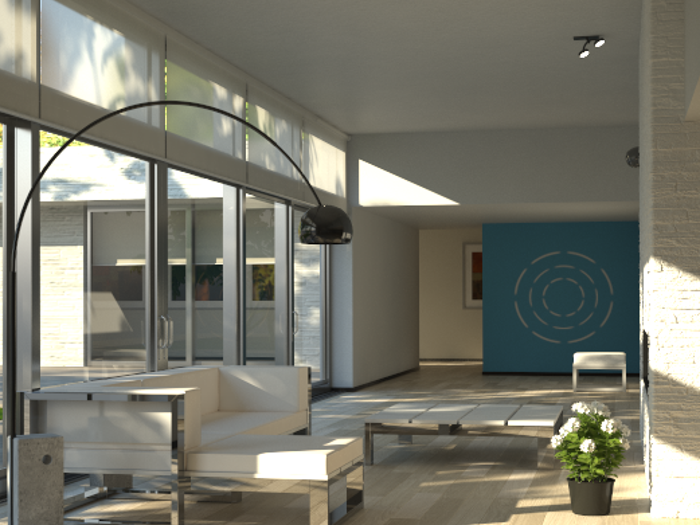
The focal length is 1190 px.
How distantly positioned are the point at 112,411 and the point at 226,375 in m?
1.99

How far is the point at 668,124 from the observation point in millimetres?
5858

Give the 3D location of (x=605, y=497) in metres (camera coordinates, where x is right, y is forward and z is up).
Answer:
(1.27, 5.86, -1.17)

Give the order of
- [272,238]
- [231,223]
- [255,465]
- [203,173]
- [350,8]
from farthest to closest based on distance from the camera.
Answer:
1. [272,238]
2. [231,223]
3. [203,173]
4. [350,8]
5. [255,465]

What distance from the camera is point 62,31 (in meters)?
7.01

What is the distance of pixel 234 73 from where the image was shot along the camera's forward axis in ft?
32.9

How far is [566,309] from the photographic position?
16.9m

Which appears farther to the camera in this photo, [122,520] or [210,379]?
[210,379]

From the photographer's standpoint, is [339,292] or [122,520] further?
[339,292]

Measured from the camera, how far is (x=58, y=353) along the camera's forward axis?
23.1ft

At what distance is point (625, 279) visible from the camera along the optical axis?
54.9 ft

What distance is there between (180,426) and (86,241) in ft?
7.46

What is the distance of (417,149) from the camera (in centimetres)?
1398

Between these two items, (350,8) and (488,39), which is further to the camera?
(488,39)

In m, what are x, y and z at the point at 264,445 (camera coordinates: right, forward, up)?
(-0.42, 5.80, -0.89)

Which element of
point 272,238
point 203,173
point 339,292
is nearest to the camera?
point 203,173

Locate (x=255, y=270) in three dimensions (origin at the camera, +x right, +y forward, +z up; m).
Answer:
(-0.88, 11.13, -0.08)

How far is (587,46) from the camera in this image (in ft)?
30.4

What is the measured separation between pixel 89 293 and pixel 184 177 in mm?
1883

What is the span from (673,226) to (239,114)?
5161 mm

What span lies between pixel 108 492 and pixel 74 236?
1.66 meters

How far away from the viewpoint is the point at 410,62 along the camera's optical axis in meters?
9.91

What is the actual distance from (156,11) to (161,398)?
3583 mm
